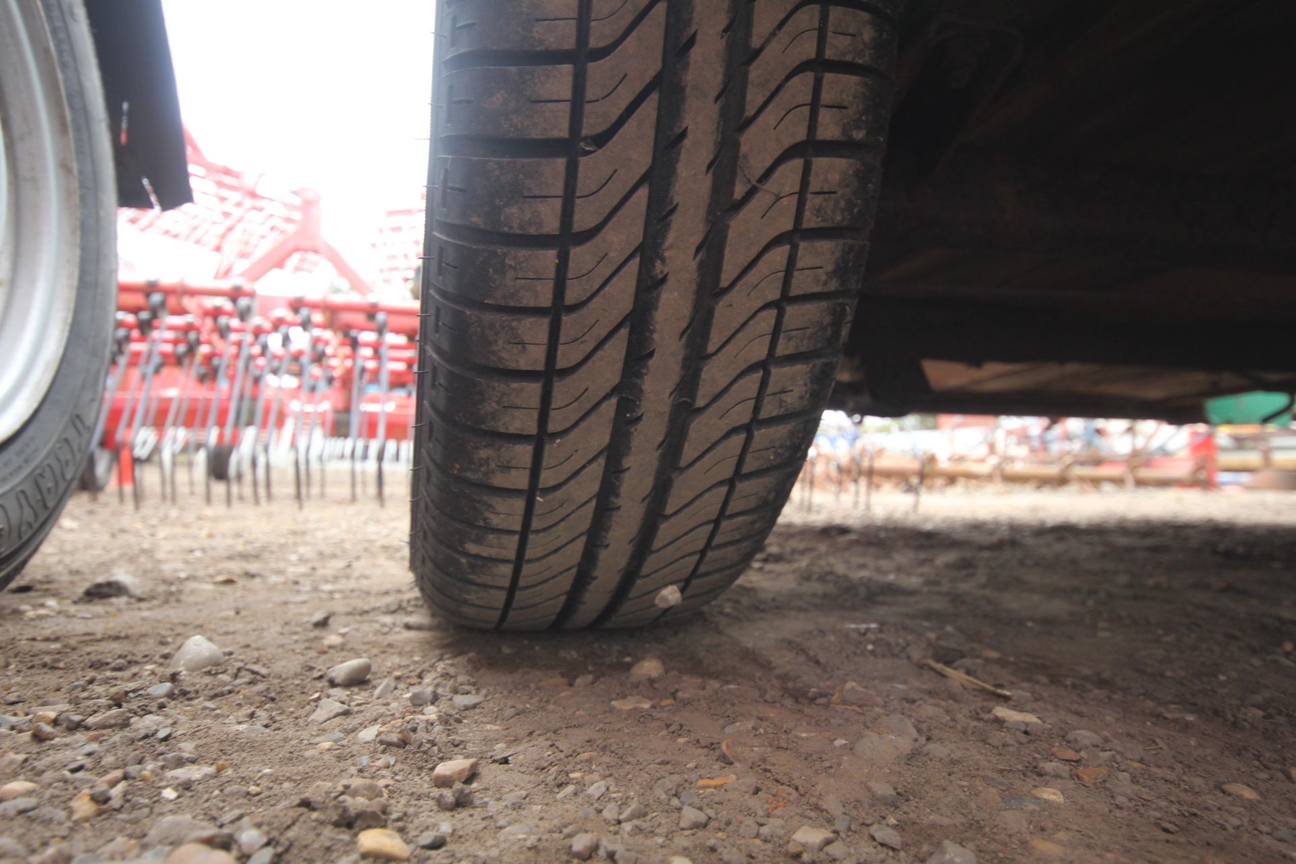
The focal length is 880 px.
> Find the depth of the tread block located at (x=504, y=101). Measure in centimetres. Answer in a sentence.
From the lens, the tread block located at (x=504, y=101) is about 30.7 centimetres away.
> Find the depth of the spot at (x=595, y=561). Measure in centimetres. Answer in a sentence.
From the lens, the spot at (x=595, y=561) is about 41.4 centimetres away.
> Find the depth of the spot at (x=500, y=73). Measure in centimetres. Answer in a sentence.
From the lens, the spot at (x=500, y=73) is about 30.5 centimetres away.
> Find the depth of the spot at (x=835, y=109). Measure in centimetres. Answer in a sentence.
From the lens, the spot at (x=835, y=109) is about 32.7 centimetres away.
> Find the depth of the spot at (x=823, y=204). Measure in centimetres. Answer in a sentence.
From the lens, the spot at (x=823, y=204) is about 34.1 centimetres away.
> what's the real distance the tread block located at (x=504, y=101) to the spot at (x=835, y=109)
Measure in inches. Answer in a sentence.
The actual distance between the tread block located at (x=504, y=101) and the spot at (x=835, y=109) is close to 4.8 inches.
